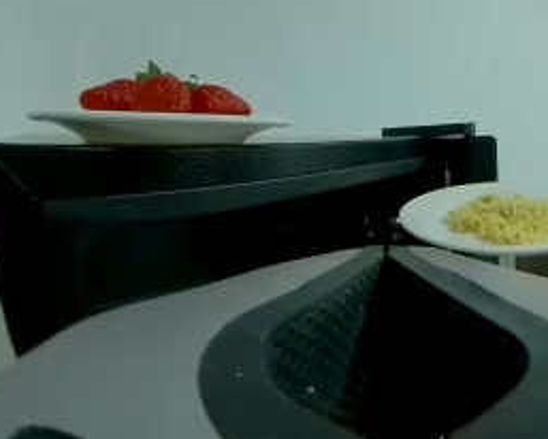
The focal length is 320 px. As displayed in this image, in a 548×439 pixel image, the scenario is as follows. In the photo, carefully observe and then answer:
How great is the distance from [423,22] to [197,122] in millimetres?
1059

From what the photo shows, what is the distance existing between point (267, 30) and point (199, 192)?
797 millimetres

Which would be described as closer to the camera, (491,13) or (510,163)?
(491,13)

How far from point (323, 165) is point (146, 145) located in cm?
10.9

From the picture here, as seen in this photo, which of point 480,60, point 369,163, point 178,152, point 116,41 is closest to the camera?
point 178,152

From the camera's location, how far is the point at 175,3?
0.73 m

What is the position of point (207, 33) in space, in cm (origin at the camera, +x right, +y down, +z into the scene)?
(-20.0, -46.4, 77.1)

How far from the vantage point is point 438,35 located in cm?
86.8

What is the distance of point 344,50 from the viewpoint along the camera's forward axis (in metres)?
0.84

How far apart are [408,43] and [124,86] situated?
3.230ft

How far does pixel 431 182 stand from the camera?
326mm

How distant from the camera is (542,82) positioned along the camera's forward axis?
3.324 ft

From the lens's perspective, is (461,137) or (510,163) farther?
(510,163)

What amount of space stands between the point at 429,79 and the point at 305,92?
1.461 feet

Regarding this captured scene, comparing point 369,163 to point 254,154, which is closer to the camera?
point 254,154

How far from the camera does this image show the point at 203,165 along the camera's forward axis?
0.16 meters

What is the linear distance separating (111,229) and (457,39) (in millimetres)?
1193

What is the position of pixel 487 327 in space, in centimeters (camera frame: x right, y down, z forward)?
(4.6, 2.9, 6.7)

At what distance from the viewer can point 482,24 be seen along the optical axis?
88.1cm

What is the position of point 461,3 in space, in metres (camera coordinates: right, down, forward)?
(0.660, -0.758, 0.841)

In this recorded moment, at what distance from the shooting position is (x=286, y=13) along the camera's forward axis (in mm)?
783

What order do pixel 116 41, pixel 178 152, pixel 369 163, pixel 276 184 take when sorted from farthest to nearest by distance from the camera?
pixel 116 41 > pixel 369 163 > pixel 276 184 > pixel 178 152

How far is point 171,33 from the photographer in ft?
2.48
